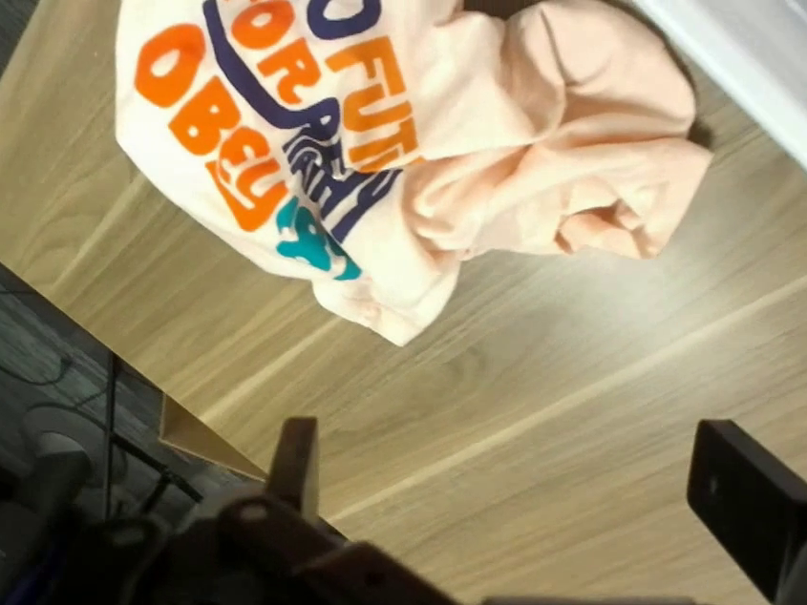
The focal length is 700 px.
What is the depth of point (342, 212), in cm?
38.8
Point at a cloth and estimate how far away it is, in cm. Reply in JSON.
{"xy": [395, 136], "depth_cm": 36.5}
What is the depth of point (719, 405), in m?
0.49
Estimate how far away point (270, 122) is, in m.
0.38
